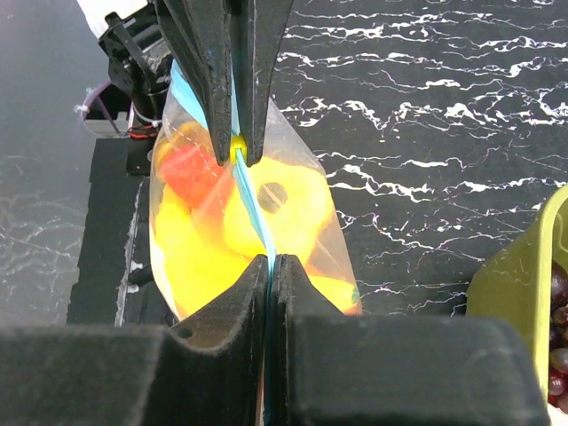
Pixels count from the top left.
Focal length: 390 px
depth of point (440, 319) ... 0.033 meters
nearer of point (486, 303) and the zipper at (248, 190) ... The zipper at (248, 190)
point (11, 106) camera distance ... 0.507 meters
